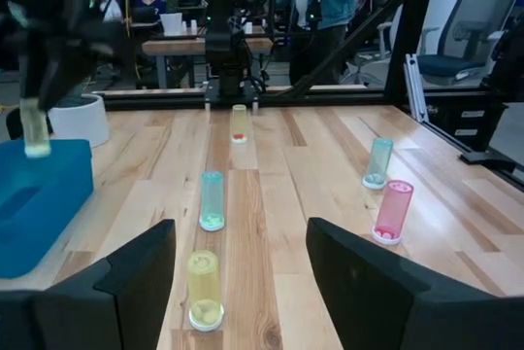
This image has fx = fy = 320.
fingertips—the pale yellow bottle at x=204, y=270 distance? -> 4.7 inches.
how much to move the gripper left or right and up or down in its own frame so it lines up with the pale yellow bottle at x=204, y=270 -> 0.7 inches left, 3.1 inches down.
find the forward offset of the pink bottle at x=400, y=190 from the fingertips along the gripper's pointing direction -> 7.0 inches.
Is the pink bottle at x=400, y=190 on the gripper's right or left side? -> Right.
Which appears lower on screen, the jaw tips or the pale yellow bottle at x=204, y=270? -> The pale yellow bottle at x=204, y=270.
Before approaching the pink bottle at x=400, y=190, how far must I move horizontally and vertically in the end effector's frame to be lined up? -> 6.5 inches right, 2.2 inches down.
